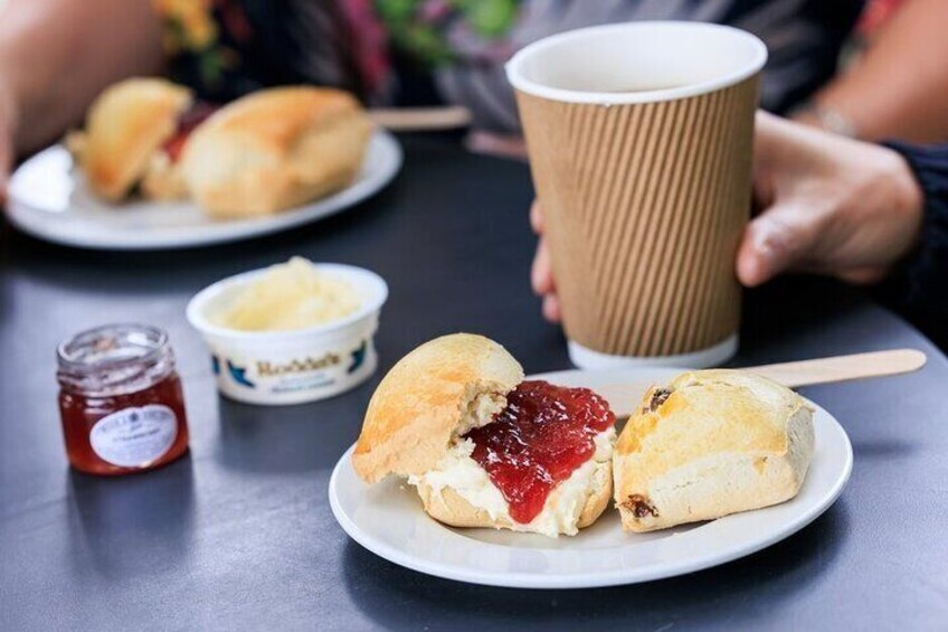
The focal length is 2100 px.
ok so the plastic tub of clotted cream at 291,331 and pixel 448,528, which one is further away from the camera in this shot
The plastic tub of clotted cream at 291,331.
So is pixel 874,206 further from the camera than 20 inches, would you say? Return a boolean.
True
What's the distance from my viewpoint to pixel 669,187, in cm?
Approximately 73.1 centimetres.
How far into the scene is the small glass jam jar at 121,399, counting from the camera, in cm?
Approximately 72.1 centimetres.
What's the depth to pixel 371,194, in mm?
Approximately 988 millimetres.
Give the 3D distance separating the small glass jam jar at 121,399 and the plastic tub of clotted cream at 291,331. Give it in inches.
Approximately 2.9 inches.
